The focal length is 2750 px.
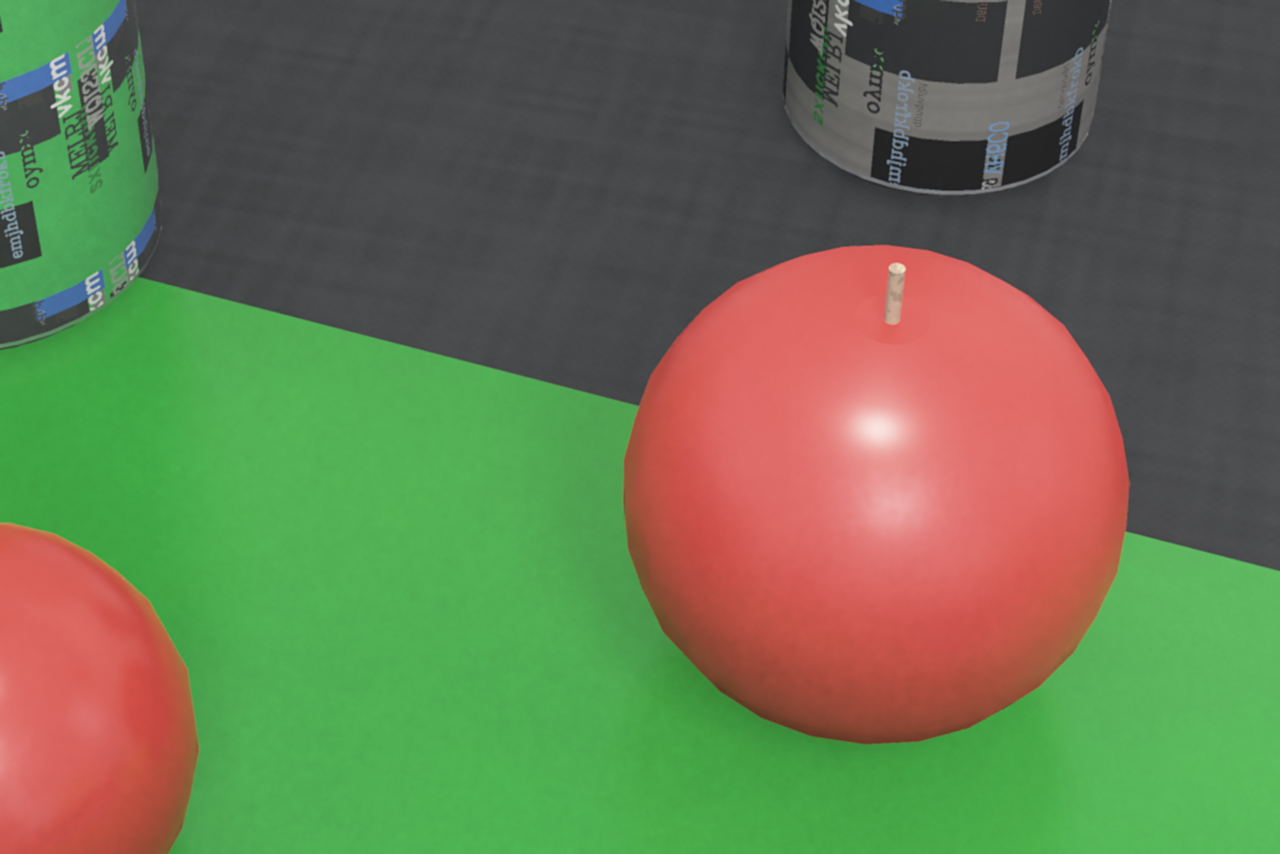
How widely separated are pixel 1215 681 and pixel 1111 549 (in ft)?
0.17

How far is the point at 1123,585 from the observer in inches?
19.20

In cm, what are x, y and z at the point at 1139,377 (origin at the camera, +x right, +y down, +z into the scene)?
(9.6, -1.0, 52.9)

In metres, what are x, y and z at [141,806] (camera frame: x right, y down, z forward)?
(-0.072, 0.055, 0.400)

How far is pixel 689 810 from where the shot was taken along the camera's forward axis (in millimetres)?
450

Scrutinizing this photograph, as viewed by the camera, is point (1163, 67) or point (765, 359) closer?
point (765, 359)

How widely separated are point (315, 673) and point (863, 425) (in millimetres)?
114

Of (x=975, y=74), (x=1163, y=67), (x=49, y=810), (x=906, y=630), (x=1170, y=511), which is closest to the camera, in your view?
(x=49, y=810)

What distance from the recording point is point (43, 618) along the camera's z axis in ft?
1.30

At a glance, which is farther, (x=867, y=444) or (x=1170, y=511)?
(x=1170, y=511)

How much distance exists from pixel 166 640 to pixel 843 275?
0.12m

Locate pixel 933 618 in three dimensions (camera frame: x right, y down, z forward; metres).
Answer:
(0.044, 0.029, 0.414)

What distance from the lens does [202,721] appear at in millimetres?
462

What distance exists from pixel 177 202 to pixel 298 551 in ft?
0.34

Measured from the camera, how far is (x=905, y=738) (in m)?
0.44

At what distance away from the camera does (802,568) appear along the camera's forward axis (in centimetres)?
41.3

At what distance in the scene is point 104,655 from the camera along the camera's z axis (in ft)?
1.31

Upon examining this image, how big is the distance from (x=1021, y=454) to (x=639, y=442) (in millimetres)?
62

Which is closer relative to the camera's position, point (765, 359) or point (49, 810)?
point (49, 810)

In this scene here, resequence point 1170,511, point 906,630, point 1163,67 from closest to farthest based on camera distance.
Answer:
point 906,630, point 1170,511, point 1163,67

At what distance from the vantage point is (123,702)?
397mm

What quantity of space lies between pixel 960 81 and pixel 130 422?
0.17m

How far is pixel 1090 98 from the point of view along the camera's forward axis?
1.864ft
